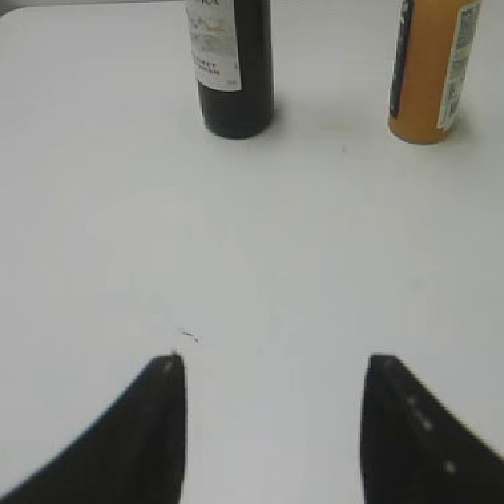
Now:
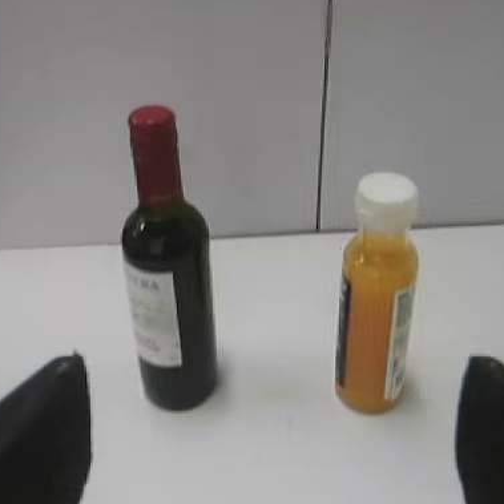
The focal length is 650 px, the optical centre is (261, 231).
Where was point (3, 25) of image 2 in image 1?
out of view
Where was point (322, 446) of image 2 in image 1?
[374, 171]
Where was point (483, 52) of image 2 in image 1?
out of view
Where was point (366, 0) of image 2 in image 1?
out of view
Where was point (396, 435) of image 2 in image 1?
[447, 164]
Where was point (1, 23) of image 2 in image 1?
out of view
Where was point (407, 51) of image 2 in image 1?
out of view
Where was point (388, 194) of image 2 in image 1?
out of view
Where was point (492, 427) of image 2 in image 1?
on the gripper
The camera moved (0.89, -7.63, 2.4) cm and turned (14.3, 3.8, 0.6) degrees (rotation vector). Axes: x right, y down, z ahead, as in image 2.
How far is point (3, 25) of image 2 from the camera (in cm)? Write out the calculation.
In image 1: out of view, so can't triangulate
Estimated depth ≈ 54.9 cm
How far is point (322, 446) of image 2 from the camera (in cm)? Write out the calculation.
In image 1: (374, 171)
Lens distortion: small
Without the rotation = (374, 171) rotated by (-14.3, -3.8, -0.6) degrees = (331, 333)
Disparity in y = 333 - 446 = -113 px
Pixels from centre = 333 - 231 = 102 px
Depth = (focal length × move down - pixels from centre × move ahead) / disparity = (650 × (-7.63) - 102 × 2.4) / (-113) = (-4959.5 - 244.8) / (-113) = -5204.3 / (-113) = 46.1 cm
